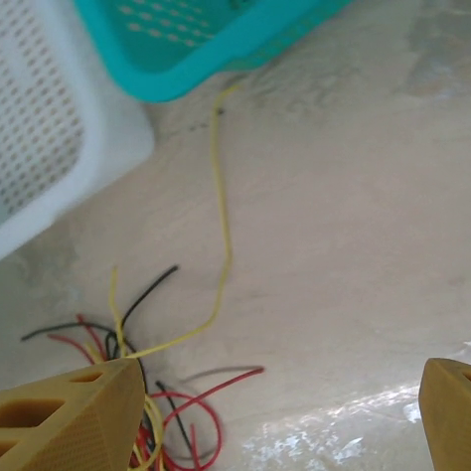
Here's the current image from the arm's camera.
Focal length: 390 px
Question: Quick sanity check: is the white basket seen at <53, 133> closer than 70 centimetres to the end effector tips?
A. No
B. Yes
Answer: B

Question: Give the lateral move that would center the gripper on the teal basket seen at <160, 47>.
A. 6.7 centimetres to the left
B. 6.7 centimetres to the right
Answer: A

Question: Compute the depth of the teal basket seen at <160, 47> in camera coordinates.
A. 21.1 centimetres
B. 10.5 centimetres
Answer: A

